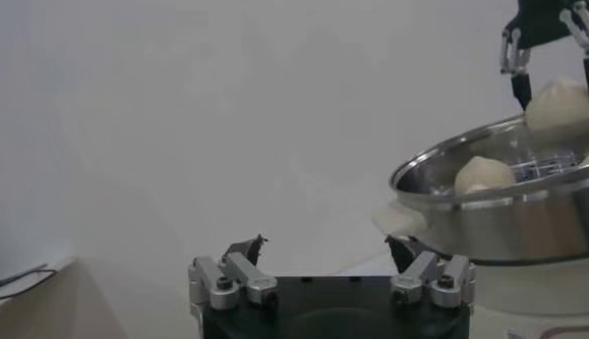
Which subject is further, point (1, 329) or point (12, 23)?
point (1, 329)

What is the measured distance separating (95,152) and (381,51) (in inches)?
24.31

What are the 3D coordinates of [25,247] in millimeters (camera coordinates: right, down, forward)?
(-561, 163, 717)

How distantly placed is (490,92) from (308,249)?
0.516 m

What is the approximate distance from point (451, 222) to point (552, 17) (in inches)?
9.96

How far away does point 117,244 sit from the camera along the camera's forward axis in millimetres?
723

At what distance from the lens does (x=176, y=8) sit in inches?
25.60

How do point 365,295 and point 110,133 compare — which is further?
point 110,133

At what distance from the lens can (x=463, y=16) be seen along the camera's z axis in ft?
2.178

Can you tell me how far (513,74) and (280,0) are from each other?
0.446 meters

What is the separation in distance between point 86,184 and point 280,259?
430mm

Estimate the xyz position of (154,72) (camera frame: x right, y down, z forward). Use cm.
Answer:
(-27.7, -19.1, 66.8)

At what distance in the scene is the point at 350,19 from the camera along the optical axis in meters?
0.662

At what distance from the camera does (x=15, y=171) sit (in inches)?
27.17

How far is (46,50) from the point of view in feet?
2.145

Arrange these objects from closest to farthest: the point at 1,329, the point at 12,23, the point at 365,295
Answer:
the point at 365,295 → the point at 12,23 → the point at 1,329

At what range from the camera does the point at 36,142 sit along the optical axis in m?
0.682

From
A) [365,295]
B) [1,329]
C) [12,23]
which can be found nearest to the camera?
[365,295]

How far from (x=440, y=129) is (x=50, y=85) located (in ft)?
2.602

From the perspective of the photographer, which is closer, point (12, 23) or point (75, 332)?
point (12, 23)

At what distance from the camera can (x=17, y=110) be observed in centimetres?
67.0

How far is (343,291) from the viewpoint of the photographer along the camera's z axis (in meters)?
0.159

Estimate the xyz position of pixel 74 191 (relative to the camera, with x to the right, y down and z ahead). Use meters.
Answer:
(-0.451, 0.046, 0.701)
